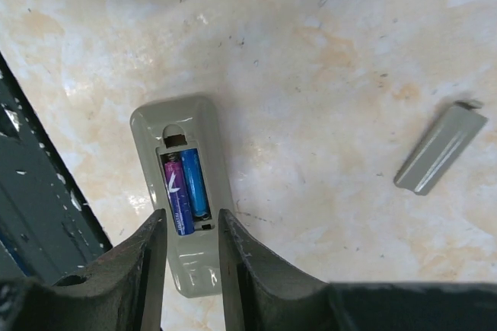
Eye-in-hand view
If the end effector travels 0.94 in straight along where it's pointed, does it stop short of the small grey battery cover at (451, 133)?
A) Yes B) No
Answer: A
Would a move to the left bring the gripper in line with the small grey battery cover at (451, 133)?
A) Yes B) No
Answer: B
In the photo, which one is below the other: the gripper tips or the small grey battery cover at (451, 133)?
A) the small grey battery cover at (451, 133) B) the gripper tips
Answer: B
